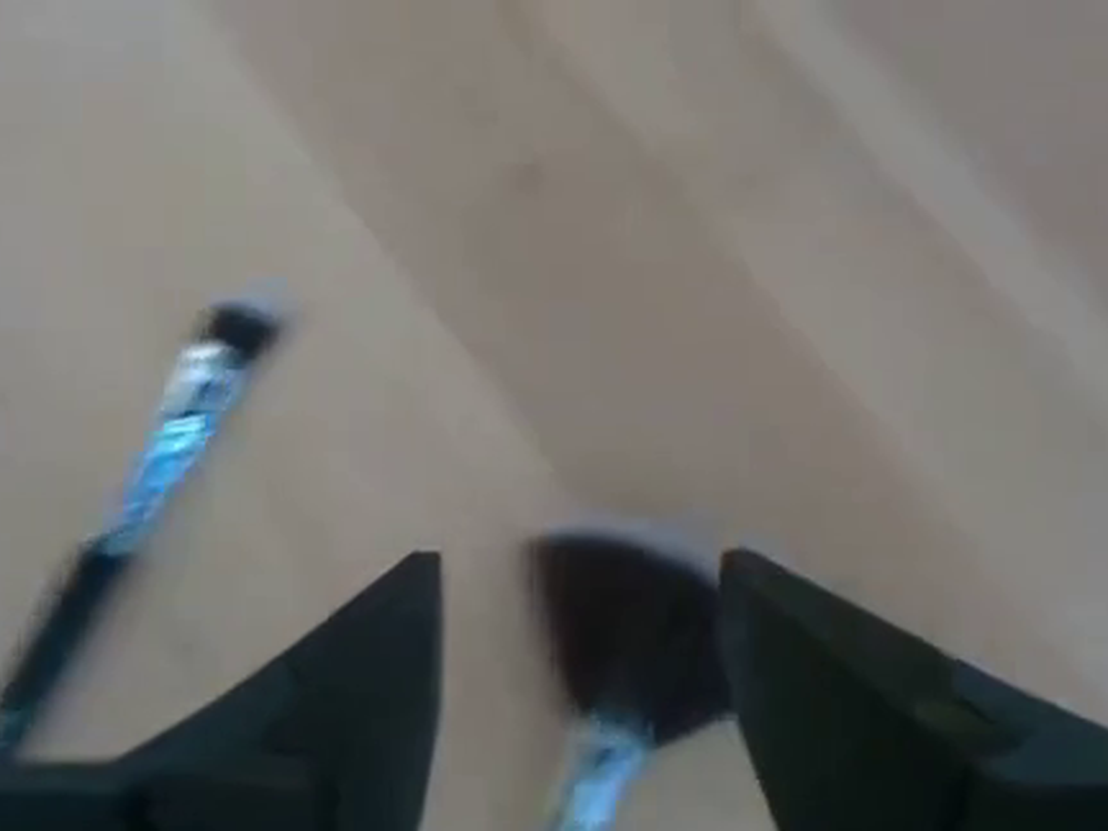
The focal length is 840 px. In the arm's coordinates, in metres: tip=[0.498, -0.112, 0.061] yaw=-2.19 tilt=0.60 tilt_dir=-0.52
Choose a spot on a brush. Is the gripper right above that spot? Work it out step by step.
Brush: pixel (627, 591)
Where the gripper would land: (567, 623)
Error right in the image ≈ 0.012 m
Error up in the image ≈ 0.006 m
Image right, in the arm's axes = (cos(yaw), sin(yaw)) = (cos(-2.19), sin(-2.19)) = (-0.580, -0.814)
Image up, in the arm's axes = (-sin(yaw), cos(yaw)) = (0.814, -0.580)
Move = error right * image right + error up * image up = 0.012 * (-0.580, -0.814) + 0.006 * (0.814, -0.580) = (-0.002, -0.013) m
Goal = tip + move = (0.498, -0.112) + (-0.002, -0.013) = (0.496, -0.125) m
Distance to move = sqrt((-0.002)^2 + (-0.013)^2) = 0.013 m
Lined up (within 0.02 m)? 0.013 < 0.02, so yes
